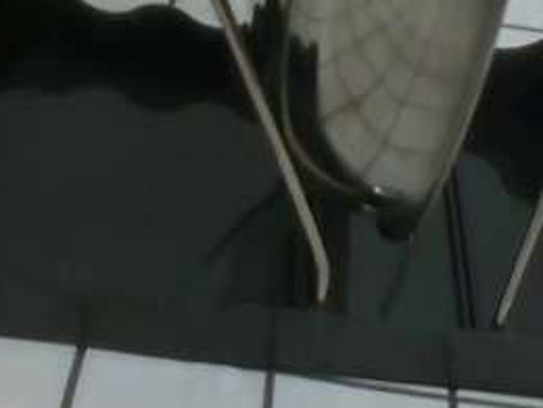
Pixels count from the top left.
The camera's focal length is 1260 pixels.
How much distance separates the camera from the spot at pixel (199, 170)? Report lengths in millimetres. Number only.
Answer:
404
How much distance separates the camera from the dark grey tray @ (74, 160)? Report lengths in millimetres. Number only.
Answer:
399
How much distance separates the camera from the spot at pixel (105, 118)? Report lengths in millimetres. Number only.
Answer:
417
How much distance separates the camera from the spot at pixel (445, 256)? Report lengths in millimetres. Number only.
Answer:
392
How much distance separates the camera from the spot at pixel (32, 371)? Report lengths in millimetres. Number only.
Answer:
326
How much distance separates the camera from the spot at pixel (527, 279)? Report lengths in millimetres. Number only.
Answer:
387
